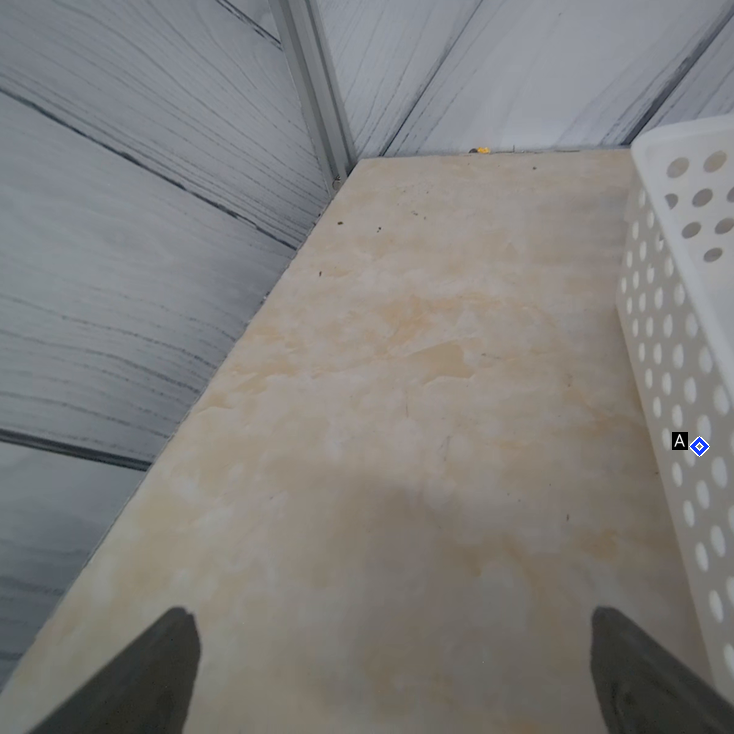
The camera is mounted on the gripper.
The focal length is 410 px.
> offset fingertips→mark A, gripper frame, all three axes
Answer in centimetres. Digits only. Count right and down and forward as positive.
(10.5, -1.2, 5.0)
